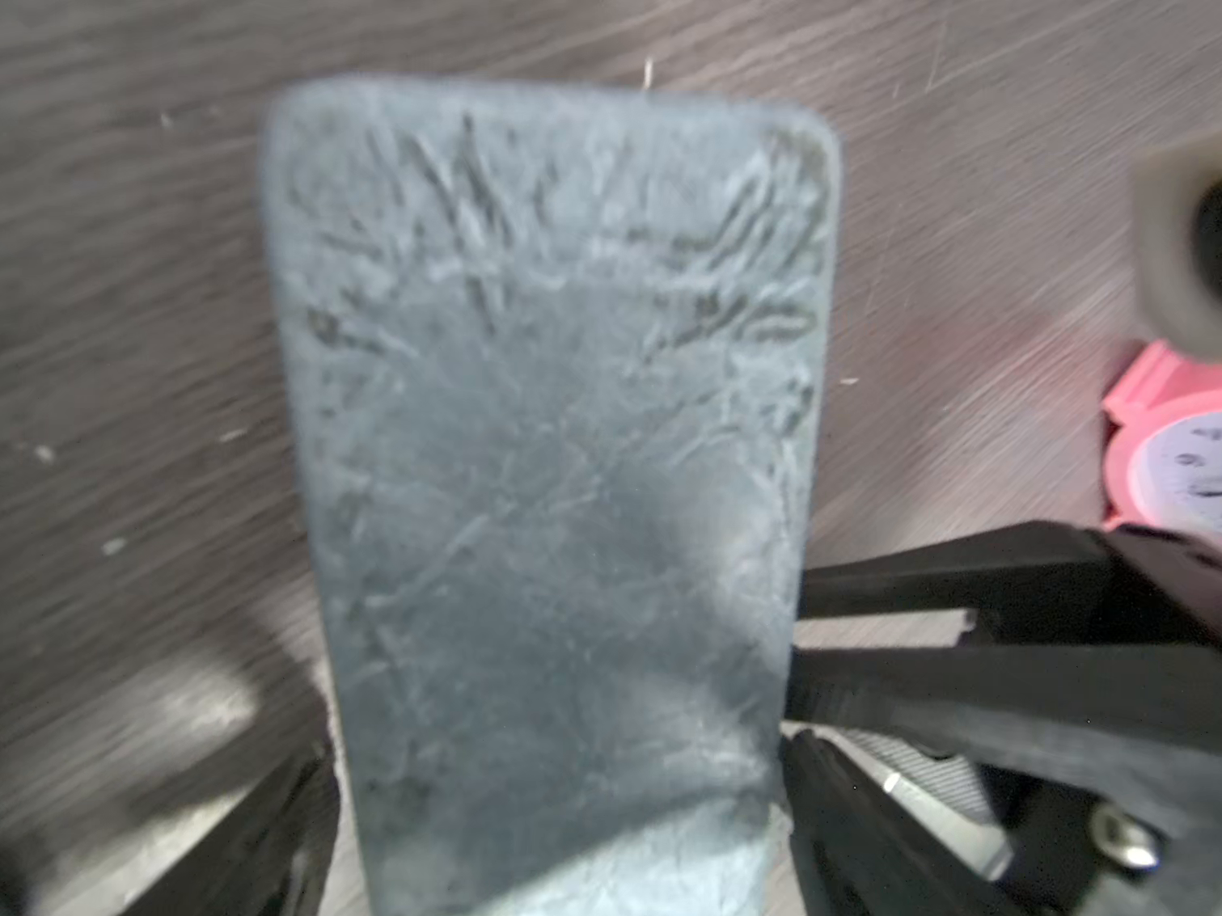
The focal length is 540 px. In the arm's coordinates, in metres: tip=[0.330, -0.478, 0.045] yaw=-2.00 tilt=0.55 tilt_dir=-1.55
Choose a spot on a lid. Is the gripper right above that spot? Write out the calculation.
Lid: pixel (546, 437)
Where the gripper would land: (553, 774)
Offset right in the image ~ -0.010 m
Offset up in the image ~ 0.059 m
Image right, in the arm's axes = (cos(yaw), sin(yaw)) = (cos(-2.00), sin(-2.00)) = (-0.416, -0.909)
Image up, in the arm's axes = (-sin(yaw), cos(yaw)) = (0.909, -0.416)
Move = offset right * image right + offset up * image up = -0.010 * (-0.416, -0.909) + 0.059 * (0.909, -0.416) = (0.058, -0.015) m
New position = tip + move = (0.330, -0.478) + (0.058, -0.015) = (0.388, -0.493) m
Distance to move = sqrt(0.058**2 + (-0.015)**2) = 0.060 m
Lined up (within 0.02 m)? 0.060 >= 0.02, so no
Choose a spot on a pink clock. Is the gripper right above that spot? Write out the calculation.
Pink clock: pixel (1185, 454)
Where the gripper would land: (553, 774)
Offset right in the image ~ 0.298 m
Offset up in the image ~ 0.021 m
Image right, in the arm's axes = (cos(yaw), sin(yaw)) = (cos(-2.00), sin(-2.00)) = (-0.416, -0.909)
Image up, in the arm's axes = (-sin(yaw), cos(yaw)) = (0.909, -0.416)
Move = offset right * image right + offset up * image up = 0.298 * (-0.416, -0.909) + 0.021 * (0.909, -0.416) = (-0.105, -0.280) m
New position = tip + move = (0.330, -0.478) + (-0.105, -0.280) = (0.225, -0.758) m
Distance to move = sqrt((-0.105)**2 + (-0.280)**2) = 0.299 m
Lined up (within 0.02 m)? 0.299 >= 0.02, so no
